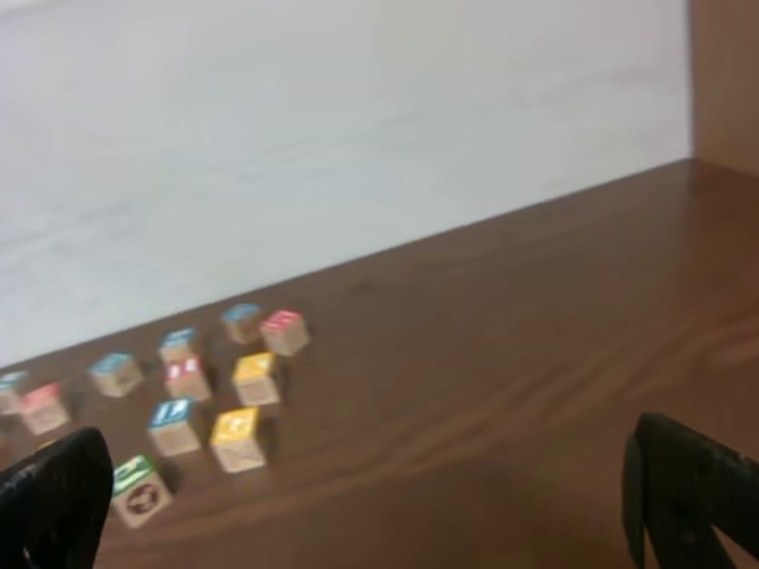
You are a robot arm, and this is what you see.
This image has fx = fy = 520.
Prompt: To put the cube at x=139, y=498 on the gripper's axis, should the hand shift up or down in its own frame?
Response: down

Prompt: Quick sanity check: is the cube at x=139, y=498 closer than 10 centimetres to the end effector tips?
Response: no

